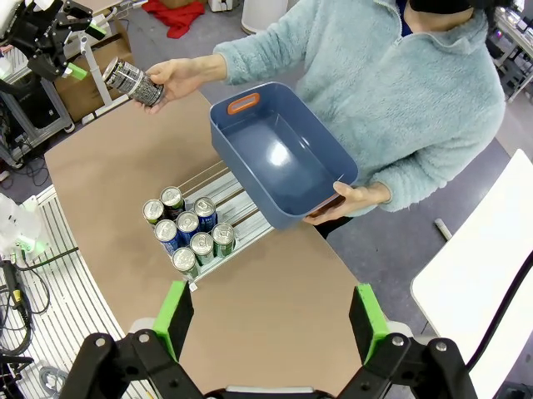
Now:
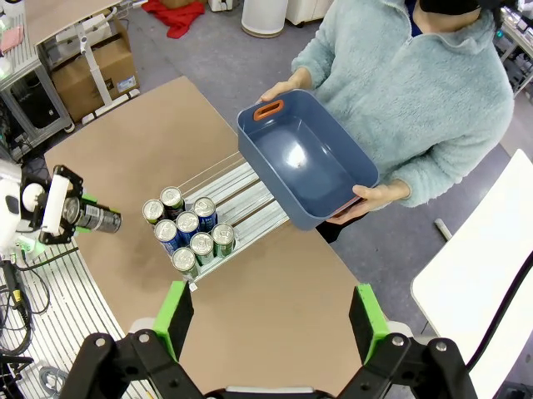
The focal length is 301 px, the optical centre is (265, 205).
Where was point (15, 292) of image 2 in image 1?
[15, 292]
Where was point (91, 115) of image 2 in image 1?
[91, 116]
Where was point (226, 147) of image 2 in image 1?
hidden
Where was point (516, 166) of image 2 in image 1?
[516, 166]
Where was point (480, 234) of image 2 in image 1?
[480, 234]
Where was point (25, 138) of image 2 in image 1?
[25, 138]
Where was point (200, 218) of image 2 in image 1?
[200, 218]
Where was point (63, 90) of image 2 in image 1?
[63, 90]
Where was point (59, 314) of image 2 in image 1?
[59, 314]
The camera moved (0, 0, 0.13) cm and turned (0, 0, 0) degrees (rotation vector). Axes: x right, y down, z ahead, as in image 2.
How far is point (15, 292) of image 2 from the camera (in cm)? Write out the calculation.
Same point in image 1: (15, 292)
Lens distortion: too large to triangulate
Depth by eye ~ 71.6 cm
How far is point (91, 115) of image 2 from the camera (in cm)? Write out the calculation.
Same point in image 1: (91, 116)
Lens distortion: too large to triangulate
Depth by eye ~ 187.7 cm
